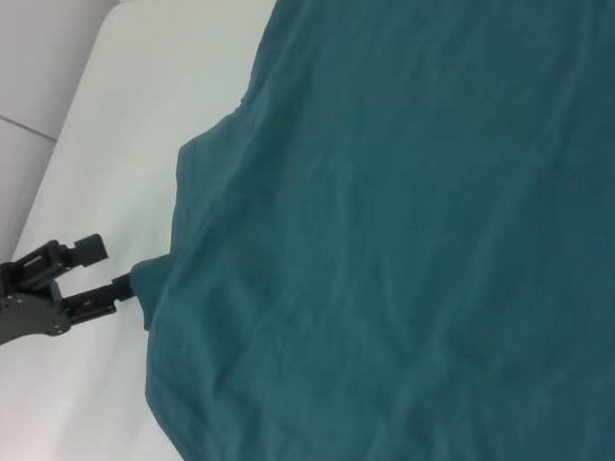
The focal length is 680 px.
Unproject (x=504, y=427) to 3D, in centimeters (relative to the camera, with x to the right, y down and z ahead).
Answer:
(8.9, 8.9, 30.9)

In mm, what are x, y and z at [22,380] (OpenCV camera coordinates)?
(-275, 144, 662)

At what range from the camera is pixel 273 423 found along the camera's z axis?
41.0cm

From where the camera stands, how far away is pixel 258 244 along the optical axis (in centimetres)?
46.3

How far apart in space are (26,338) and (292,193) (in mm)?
375

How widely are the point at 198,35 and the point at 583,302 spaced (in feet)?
1.423

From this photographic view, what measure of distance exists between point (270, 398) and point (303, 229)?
0.353ft

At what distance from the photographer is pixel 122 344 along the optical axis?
0.555m

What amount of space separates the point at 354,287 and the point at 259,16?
0.882 ft

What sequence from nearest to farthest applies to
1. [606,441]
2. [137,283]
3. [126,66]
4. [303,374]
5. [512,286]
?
[606,441] < [512,286] < [303,374] < [137,283] < [126,66]

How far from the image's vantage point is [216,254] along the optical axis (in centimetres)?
48.4

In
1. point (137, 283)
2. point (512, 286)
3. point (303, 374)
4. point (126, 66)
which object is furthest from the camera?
point (126, 66)

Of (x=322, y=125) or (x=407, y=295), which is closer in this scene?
(x=407, y=295)

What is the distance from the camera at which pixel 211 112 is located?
0.563 m

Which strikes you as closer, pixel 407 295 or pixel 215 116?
pixel 407 295

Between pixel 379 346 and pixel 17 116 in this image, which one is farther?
pixel 17 116

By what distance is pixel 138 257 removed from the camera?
0.577 metres

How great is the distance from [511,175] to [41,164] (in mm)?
596

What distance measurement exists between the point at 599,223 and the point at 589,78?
2.92 inches

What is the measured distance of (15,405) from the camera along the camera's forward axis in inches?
25.80

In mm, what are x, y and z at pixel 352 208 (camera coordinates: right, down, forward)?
(27, -13, 418)

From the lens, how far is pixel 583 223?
0.313 meters

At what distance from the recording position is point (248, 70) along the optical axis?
1.790 ft
